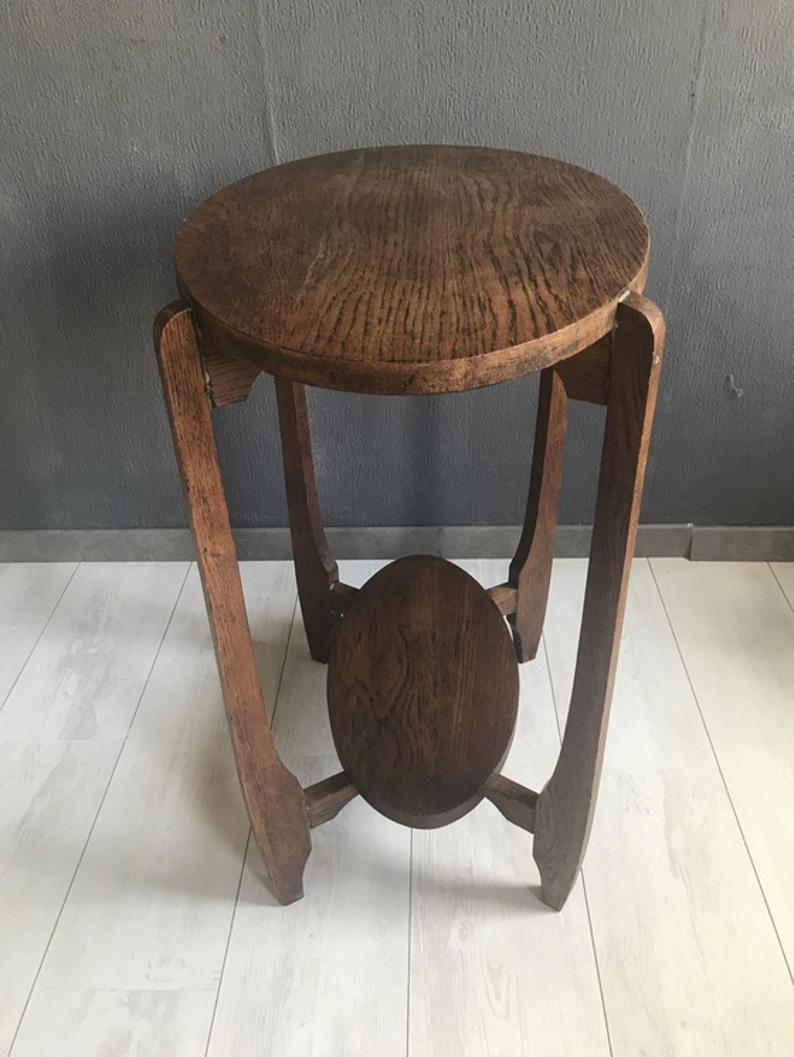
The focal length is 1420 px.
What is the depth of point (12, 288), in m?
1.737
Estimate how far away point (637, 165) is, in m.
1.608
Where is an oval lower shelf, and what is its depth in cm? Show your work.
Position in the image: (421, 692)
Edge pixels: (421, 556), (421, 828)
Size in the image = 828 - 556 = 272 px
True size: about 29.0 cm
Distance = focal length * true size / size in the image = 1420 * 29.0 / 272 = 151.4 cm
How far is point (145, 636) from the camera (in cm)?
183.9
